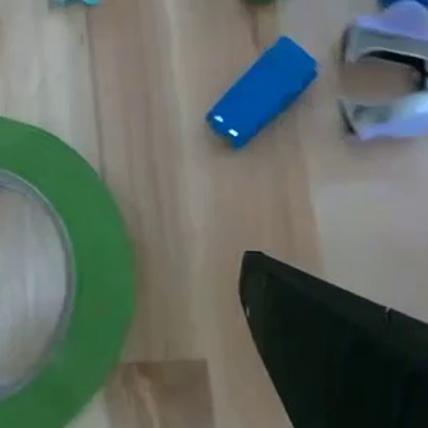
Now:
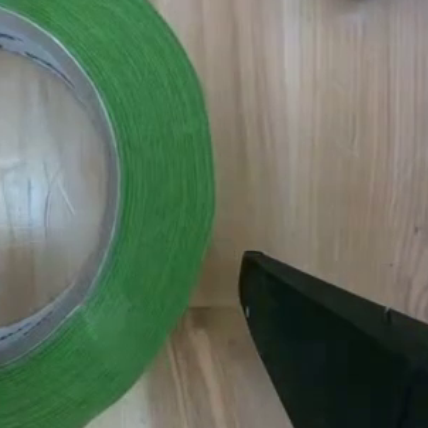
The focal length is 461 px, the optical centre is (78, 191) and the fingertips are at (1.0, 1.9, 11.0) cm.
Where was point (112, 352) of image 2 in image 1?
[74, 383]
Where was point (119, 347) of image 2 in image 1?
[79, 380]
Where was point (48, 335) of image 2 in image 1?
[31, 375]
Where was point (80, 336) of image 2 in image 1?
[52, 374]
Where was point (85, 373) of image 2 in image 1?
[56, 400]
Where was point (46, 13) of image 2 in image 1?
[28, 172]
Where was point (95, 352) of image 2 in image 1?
[63, 384]
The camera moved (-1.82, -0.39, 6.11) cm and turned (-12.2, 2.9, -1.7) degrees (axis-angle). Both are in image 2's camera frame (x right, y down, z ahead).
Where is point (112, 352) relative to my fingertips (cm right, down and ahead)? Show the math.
Match in image 1: (74, 383)
Lens distortion: small
Without the rotation = (74, 383) rotated by (12.2, -2.9, 1.7) degrees = (48, 275)
Parallax in y = 275 - 352 = -77 px
Pixels from centre = 275 - 191 = 84 px
Depth = (focal length * move down - pixels from centre * move ahead) / parallax = (461 * (-0.39) - 84 * 6.11) / (-77) = (-179.79 - 513.24) / (-77) = -693.03 / (-77) = 9.0 cm
Right of the camera = (x - centre x) * depth / focal length = (112 - 78) * 9.0 / 461 = 0.7 cm
Down from the camera = (y - centre y) * depth / focal length = (352 - 191) * 9.0 / 461 = 3.1 cm
From the fingertips = (right, down, depth) - fingertips = (0.7, 3.1, 9.0) - (1.0, 1.9, 11.0) = (-0.3, 1.2, -2.0) cm
Between the fingers? yes
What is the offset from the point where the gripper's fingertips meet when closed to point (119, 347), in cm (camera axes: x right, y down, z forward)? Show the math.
Match in image 1: (79, 380)
Lens distortion: small
Without the rotation = (79, 380) rotated by (12.2, -2.9, 1.7) degrees = (52, 273)
Parallax in y = 273 - 347 = -74 px
Pixels from centre = 273 - 191 = 82 px
Depth = (focal length * move down - pixels from centre * move ahead) / parallax = (461 * (-0.39) - 82 * 6.11) / (-74) = (-179.79 - 501.02) / (-74) = -680.81 / (-74) = 9.2 cm
Right of the camera = (x - centre x) * depth / focal length = (119 - 78) * 9.2 / 461 = 0.8 cm
Down from the camera = (y - centre y) * depth / focal length = (347 - 191) * 9.2 / 461 = 3.1 cm
From the fingertips = (right, down, depth) - fingertips = (0.8, 3.1, 9.2) - (1.0, 1.9, 11.0) = (-0.2, 1.2, -1.8) cm
Between the fingers? yes
